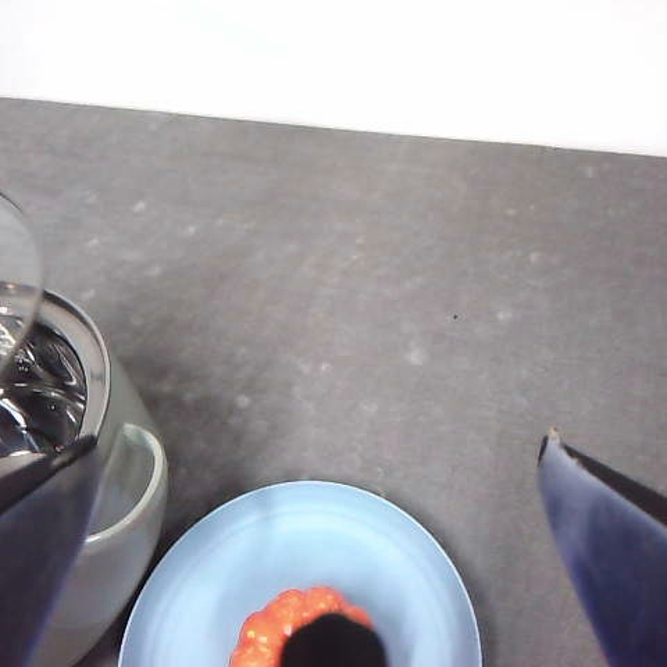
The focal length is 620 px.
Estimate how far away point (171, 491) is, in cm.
44.7
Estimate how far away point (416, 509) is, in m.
0.422
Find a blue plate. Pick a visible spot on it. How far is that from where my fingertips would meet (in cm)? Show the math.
Where the fingertips would meet: at (322, 452), depth ≈ 13.4 cm
Blue plate: at (298, 534), depth ≈ 41.2 cm
Ahead = object depth - fingertip depth = 41.2 - 13.4 = 27.8 cm
Right of the fingertips ≈ -1.6 cm
Down from the fingertips ≈ 10.7 cm
Straight-line distance = √(ahead² + right² + down²) = √(27.8² + (-1.6)² + 10.7²) = 29.8 cm
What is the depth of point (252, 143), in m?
0.769
